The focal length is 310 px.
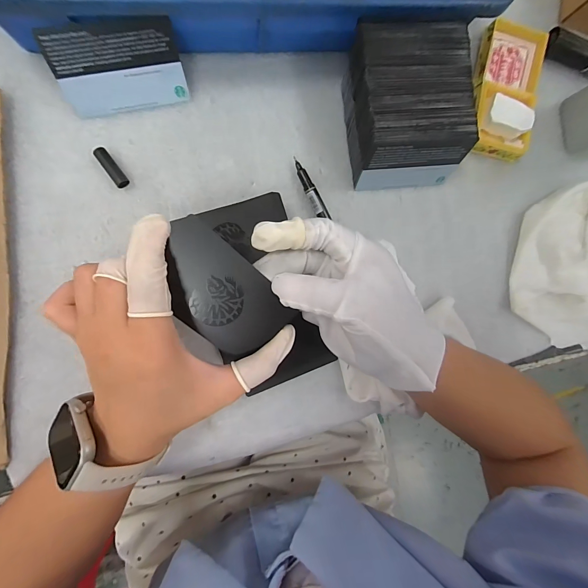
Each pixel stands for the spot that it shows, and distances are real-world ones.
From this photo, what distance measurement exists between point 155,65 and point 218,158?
7.3 centimetres

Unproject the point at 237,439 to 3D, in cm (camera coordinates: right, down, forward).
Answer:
(-4.9, 12.6, 26.7)

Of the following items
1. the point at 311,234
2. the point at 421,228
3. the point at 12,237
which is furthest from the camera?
the point at 421,228

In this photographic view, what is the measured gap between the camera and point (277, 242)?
0.184m

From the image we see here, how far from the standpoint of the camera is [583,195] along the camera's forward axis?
294mm

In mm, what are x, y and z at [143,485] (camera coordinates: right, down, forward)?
(-190, 242, 389)

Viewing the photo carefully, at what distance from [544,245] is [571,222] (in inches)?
1.25

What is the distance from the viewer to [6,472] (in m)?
0.234

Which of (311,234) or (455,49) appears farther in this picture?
(455,49)

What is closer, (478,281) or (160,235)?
(160,235)

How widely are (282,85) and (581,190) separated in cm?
28.9

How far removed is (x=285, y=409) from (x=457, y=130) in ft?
0.862

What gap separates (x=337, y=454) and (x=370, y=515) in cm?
17.5

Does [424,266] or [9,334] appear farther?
[424,266]

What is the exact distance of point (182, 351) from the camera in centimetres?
16.8

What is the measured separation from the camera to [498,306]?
29.8 cm

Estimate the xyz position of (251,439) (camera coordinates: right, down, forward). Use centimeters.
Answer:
(-3.7, 12.6, 26.8)

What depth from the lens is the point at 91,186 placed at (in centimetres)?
23.9

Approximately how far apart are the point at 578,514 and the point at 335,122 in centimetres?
33.3

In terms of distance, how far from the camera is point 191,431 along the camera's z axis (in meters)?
0.258

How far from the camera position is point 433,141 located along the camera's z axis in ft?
0.780

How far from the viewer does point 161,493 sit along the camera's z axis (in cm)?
39.3

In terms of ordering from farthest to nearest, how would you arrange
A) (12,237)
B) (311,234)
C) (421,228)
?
(421,228) > (12,237) > (311,234)
